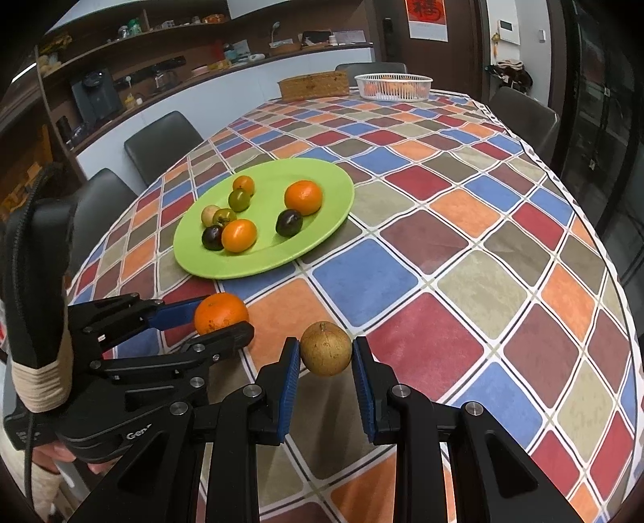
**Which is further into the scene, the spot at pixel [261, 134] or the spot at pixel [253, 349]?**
The spot at pixel [261, 134] is more distant.

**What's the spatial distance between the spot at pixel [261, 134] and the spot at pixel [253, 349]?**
Best guess: 534 millimeters.

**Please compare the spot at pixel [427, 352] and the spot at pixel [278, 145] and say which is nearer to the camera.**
The closer one is the spot at pixel [427, 352].

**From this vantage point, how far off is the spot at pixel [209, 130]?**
1148 millimeters from the camera.

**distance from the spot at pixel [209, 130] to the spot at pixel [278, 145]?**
About 1093 millimeters apart.

